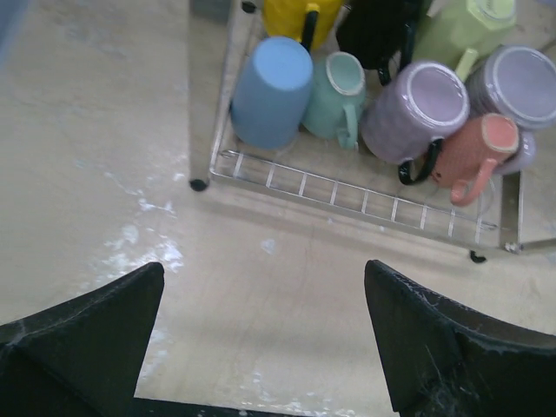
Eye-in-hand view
How far are the pincers' tips from the mug at pixel <273, 89>?
Answer: Approximately 186 mm
How far are the pincers' tips from the cup at pixel <487, 141>?
Answer: Approximately 299 mm
